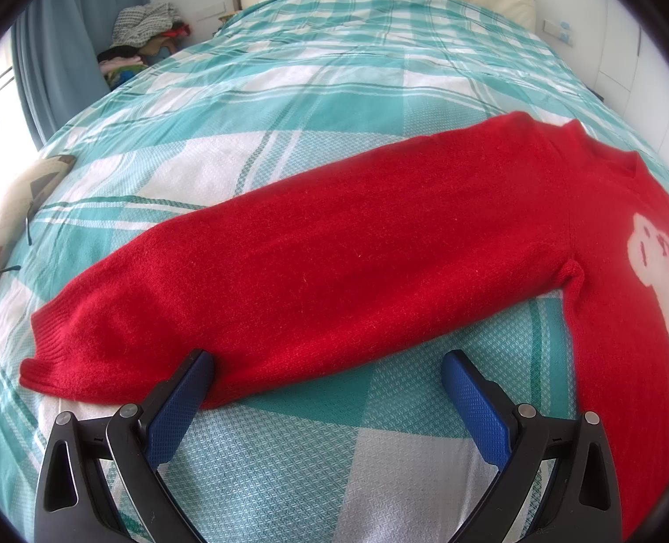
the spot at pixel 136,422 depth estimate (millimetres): 52
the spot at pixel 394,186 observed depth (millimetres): 132
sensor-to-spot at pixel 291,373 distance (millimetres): 88
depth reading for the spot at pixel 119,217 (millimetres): 142
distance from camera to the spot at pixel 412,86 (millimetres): 205
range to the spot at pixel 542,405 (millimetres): 75
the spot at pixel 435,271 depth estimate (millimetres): 106
